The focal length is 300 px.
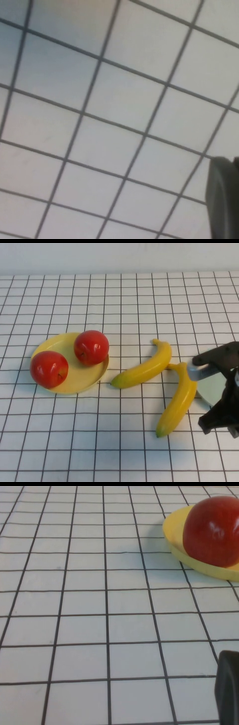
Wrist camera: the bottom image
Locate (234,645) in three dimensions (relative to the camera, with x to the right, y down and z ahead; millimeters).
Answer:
(105, 36, 273)

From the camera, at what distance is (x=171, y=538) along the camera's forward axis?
410 millimetres

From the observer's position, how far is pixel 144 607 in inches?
12.30

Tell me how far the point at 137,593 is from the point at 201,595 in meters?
0.070

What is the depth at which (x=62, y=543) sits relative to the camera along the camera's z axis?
410 mm

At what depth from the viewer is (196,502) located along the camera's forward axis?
1.696ft

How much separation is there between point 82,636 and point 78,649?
0.055ft

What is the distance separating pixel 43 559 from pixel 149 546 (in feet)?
0.457

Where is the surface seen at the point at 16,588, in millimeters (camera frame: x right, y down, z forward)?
(-114, -19, 337)

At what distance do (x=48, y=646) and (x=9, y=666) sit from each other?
36 millimetres

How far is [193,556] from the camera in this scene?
0.352 meters

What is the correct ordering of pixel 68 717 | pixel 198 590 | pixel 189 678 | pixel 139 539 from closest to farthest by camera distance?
pixel 68 717, pixel 189 678, pixel 198 590, pixel 139 539

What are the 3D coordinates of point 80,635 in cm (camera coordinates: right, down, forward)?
(-3.7, 2.8, 28.3)

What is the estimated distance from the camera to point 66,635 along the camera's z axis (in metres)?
0.283

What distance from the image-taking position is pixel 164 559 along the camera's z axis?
1.252 feet

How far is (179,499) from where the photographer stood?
525 mm

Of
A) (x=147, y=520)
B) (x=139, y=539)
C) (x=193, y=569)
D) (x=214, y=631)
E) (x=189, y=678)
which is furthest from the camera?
(x=147, y=520)

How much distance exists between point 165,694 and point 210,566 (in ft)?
0.545

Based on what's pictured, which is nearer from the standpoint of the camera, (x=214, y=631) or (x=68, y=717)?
(x=68, y=717)

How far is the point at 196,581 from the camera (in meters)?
0.345

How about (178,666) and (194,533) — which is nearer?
(178,666)

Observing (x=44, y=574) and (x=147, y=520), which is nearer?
(x=44, y=574)

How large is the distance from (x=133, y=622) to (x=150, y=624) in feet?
0.057
